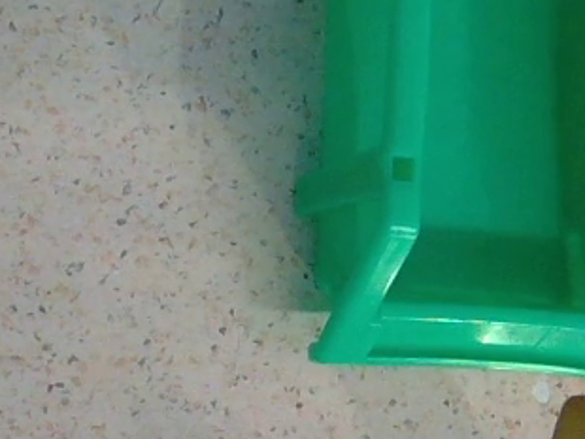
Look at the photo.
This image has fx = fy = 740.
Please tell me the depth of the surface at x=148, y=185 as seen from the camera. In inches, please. About 10.2 inches.
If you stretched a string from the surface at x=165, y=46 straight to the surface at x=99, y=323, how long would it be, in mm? About 103 millimetres.
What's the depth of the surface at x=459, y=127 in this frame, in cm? About 29.9 centimetres.
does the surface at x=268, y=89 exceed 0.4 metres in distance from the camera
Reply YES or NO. NO.
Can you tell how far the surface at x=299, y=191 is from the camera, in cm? About 27.3 centimetres.
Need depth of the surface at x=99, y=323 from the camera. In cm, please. About 24.8 centimetres.
